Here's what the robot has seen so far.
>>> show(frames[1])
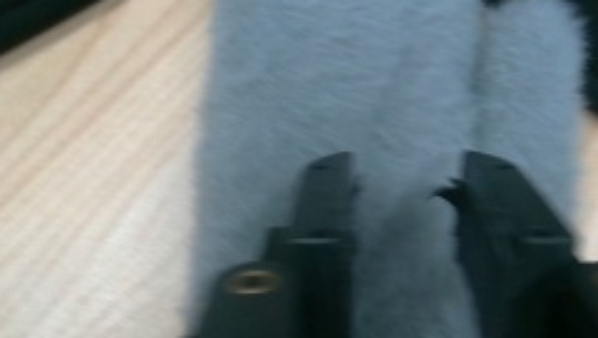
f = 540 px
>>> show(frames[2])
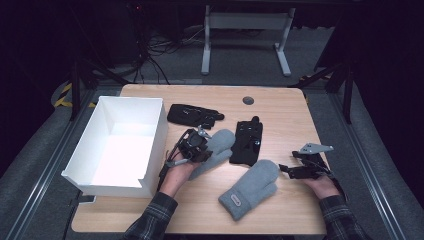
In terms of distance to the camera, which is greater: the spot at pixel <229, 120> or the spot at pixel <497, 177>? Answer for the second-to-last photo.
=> spot at pixel <229, 120>
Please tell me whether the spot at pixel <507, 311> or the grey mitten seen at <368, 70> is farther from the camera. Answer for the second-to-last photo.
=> grey mitten seen at <368, 70>
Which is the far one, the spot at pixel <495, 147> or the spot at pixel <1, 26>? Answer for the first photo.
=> spot at pixel <1, 26>
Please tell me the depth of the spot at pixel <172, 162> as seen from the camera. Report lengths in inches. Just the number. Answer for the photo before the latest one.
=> 6.3
